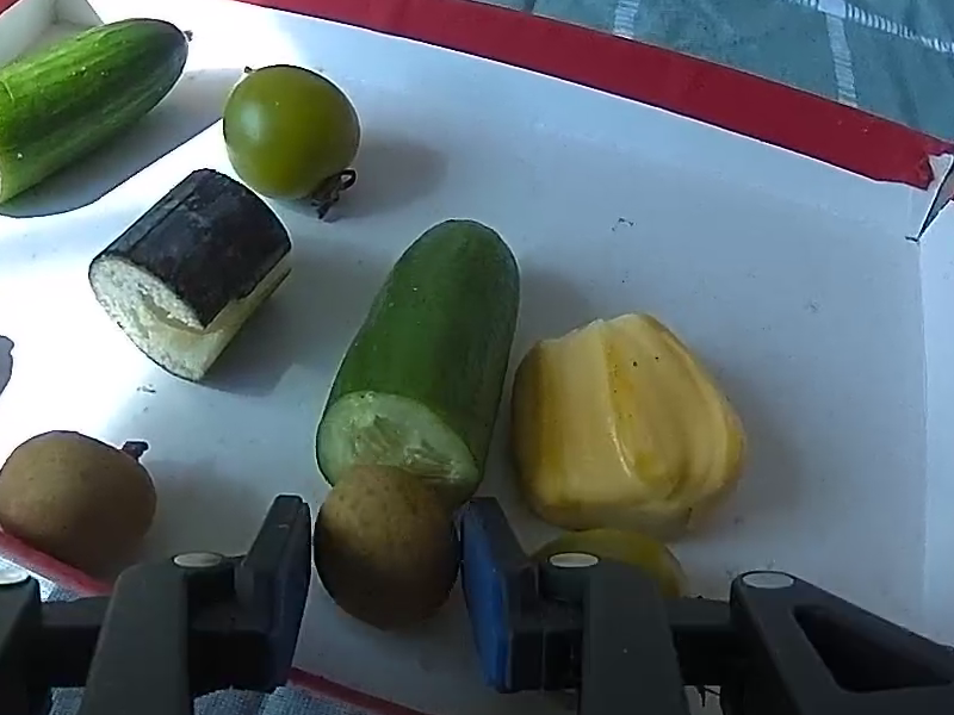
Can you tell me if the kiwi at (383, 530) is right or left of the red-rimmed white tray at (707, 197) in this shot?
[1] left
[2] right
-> 1
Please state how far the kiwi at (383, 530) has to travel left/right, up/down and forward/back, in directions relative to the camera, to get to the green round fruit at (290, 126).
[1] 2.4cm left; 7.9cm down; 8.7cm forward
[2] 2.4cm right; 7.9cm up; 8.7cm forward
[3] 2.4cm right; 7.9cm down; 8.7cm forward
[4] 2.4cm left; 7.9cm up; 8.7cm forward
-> 4
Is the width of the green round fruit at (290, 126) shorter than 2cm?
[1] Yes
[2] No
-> 2
